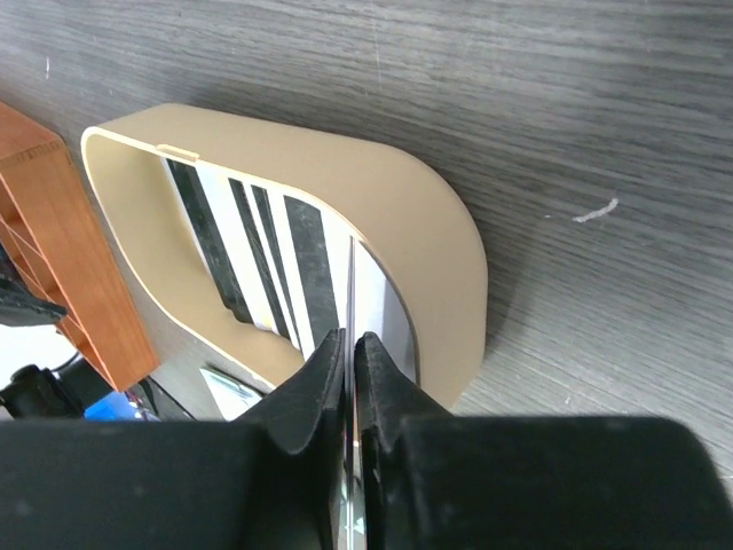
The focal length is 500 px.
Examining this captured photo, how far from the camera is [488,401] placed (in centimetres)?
18.8

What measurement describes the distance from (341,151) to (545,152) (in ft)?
0.184

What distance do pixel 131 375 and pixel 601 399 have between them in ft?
1.556

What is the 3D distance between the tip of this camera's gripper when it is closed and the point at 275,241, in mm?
54

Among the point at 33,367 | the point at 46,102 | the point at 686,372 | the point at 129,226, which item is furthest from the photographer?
the point at 33,367

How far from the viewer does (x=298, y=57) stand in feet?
0.533

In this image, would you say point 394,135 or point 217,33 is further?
point 217,33

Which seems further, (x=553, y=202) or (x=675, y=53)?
(x=553, y=202)

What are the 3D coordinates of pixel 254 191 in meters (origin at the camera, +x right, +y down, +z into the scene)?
(-0.039, -0.029, 0.174)

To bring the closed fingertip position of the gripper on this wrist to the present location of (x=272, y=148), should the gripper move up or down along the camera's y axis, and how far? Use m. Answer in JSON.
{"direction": "up", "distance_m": 0.059}

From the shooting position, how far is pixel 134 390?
0.648 m

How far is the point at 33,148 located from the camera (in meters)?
0.348

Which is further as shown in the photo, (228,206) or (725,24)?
(228,206)

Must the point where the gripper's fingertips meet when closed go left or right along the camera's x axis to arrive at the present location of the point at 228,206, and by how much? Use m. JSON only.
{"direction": "left", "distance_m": 0.048}

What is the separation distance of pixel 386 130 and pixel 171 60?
0.119 metres

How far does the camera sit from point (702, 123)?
0.099m

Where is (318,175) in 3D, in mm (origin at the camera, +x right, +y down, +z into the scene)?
(-13, -26, 132)

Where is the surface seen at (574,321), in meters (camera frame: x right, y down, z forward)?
(0.060, 0.013, 0.143)

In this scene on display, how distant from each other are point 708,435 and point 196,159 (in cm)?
16.6

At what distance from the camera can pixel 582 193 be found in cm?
12.2

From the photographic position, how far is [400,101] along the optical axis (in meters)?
0.144

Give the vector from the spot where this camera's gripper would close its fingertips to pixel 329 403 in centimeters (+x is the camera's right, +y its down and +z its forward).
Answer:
(-0.2, 0.4, -5.9)

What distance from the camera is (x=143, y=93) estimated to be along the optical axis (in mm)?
244

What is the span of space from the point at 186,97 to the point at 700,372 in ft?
0.713

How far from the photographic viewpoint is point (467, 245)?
0.456ft

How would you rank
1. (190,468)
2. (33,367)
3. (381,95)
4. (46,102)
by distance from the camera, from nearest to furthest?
1. (190,468)
2. (381,95)
3. (46,102)
4. (33,367)
